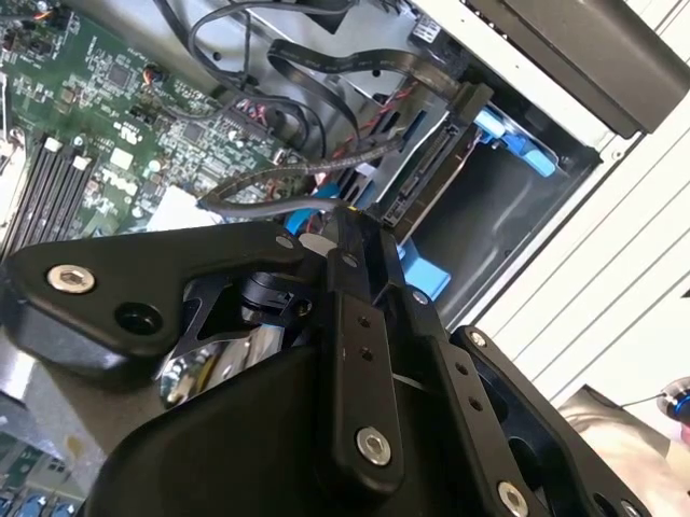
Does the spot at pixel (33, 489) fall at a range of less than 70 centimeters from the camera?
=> yes
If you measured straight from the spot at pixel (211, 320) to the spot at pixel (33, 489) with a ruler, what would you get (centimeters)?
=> 32.1 centimeters
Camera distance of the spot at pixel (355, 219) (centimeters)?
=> 15.9 centimeters
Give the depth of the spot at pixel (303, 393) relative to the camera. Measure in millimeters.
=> 78 millimeters
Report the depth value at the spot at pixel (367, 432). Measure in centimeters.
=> 6.7 centimeters
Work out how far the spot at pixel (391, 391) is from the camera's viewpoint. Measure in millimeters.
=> 78 millimeters
